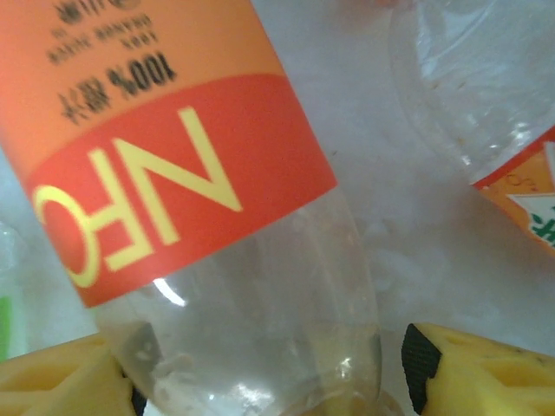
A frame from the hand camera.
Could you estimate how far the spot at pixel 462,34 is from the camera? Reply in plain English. Depth: 4.0 in.
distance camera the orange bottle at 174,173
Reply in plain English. It's about 1.9 in away.
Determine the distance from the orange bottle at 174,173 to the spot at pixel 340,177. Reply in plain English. About 2.5 in.
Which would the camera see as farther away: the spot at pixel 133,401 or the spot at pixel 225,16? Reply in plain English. The spot at pixel 133,401 is further away.
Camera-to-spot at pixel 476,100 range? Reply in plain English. Approximately 3.9 in.
